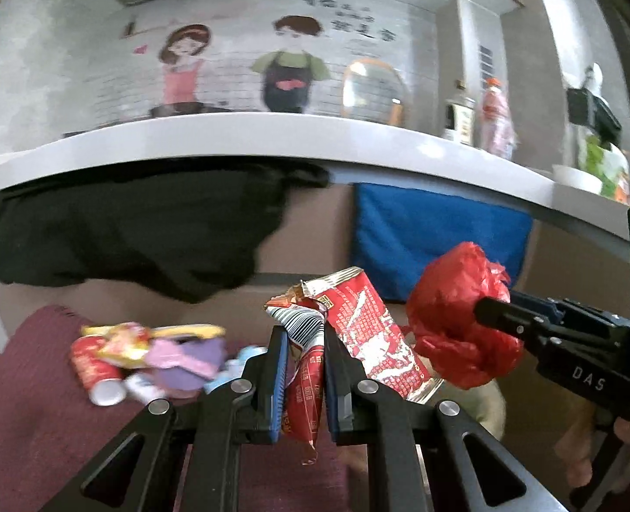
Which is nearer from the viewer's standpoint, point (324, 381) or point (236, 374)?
point (324, 381)

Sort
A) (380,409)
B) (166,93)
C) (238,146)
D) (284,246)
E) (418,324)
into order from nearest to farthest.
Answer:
(380,409) → (418,324) → (238,146) → (284,246) → (166,93)

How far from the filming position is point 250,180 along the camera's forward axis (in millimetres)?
303

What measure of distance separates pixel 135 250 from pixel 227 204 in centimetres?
13.4

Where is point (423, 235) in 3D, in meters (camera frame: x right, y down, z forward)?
(0.155, -0.031, 0.364)

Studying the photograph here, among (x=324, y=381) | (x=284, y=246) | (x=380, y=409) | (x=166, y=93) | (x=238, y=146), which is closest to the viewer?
(x=380, y=409)

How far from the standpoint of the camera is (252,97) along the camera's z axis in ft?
2.524

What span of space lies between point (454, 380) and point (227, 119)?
34.4cm

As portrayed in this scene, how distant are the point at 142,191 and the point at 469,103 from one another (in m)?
0.810

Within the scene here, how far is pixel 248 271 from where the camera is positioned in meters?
0.347

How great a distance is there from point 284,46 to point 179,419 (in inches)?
39.81

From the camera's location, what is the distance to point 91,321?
36.8 centimetres

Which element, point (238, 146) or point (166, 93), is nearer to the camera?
point (238, 146)

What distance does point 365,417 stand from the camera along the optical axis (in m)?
0.066

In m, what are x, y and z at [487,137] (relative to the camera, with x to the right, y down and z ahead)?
(0.472, -0.324, 0.573)

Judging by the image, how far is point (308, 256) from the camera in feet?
1.215

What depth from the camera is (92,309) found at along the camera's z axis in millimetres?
363

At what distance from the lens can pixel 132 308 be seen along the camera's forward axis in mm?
370

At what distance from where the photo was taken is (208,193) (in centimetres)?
30.2

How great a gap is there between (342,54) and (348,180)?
72.8cm

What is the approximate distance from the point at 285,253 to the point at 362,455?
285 mm

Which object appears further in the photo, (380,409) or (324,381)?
(324,381)

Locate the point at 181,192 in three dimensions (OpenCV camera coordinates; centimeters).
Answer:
(-16.5, -8.0, 29.8)
